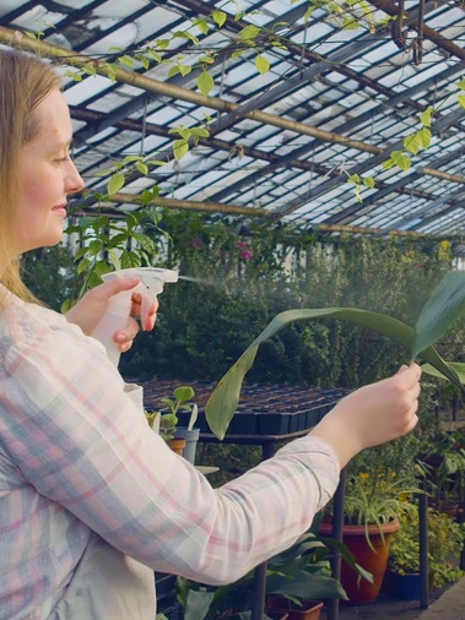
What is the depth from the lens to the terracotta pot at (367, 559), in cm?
433.2
